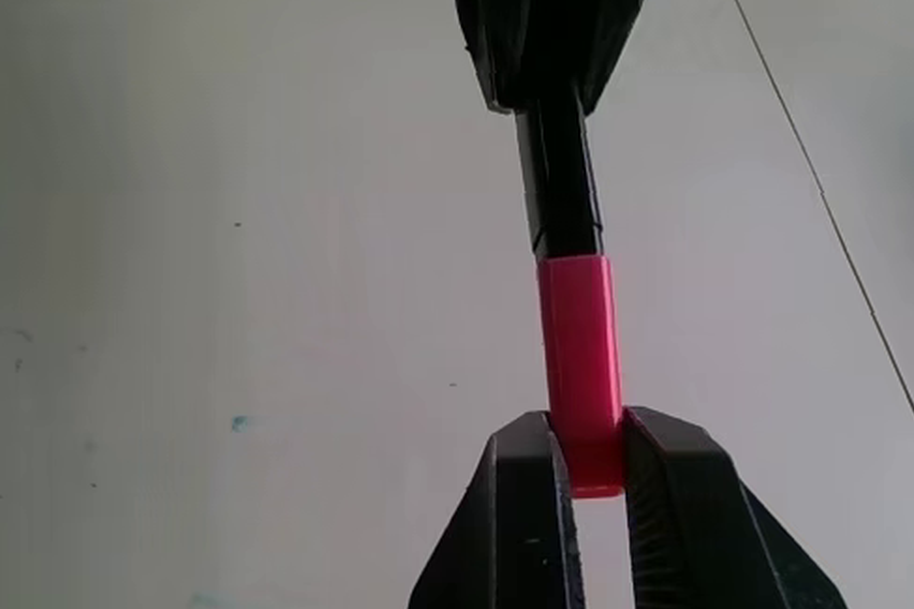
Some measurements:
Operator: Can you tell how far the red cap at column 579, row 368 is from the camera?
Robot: 9.9 cm
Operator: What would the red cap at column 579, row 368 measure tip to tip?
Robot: 3.3 cm
